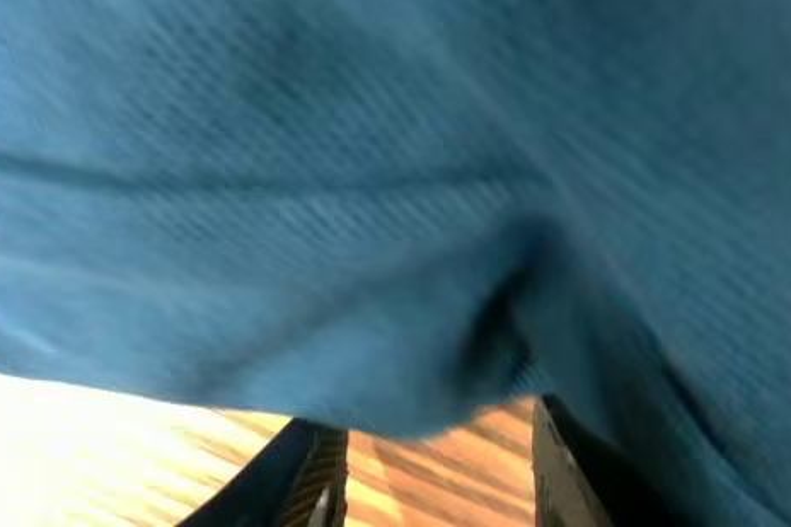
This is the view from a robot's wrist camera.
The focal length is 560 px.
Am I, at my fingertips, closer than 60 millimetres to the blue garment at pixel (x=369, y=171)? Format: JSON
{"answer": true}

